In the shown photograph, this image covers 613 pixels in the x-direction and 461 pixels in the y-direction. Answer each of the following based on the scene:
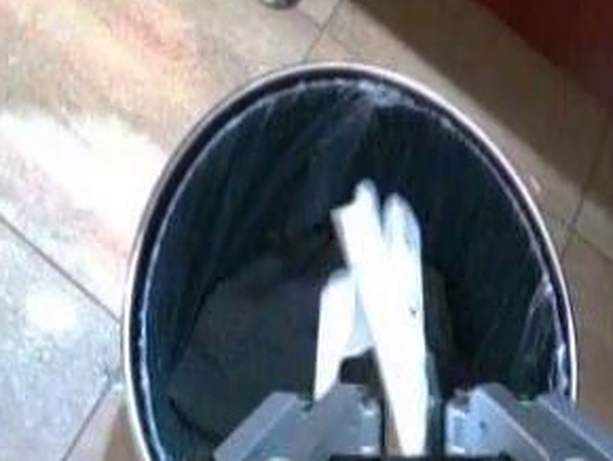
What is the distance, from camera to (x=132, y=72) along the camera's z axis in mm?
685

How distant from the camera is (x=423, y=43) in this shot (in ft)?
2.414

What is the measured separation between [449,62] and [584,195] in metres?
0.180

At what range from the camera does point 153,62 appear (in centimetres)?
69.1

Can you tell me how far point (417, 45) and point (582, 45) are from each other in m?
0.265

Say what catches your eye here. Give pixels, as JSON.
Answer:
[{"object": "long white wrapper", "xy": [379, 280]}, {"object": "black trash bin", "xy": [157, 248]}]

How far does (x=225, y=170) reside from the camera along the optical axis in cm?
40.9

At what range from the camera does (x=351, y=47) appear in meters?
0.724

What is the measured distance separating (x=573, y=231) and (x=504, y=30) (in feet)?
0.615

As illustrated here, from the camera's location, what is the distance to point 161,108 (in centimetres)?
67.8

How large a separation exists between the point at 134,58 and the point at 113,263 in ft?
0.526

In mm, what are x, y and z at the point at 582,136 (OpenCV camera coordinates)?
(304, -77, 725)

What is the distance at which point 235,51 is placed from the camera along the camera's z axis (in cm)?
70.6

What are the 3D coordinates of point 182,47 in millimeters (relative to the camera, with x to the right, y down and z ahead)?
(-124, -140, 701)

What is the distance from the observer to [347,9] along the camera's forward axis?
2.413 ft
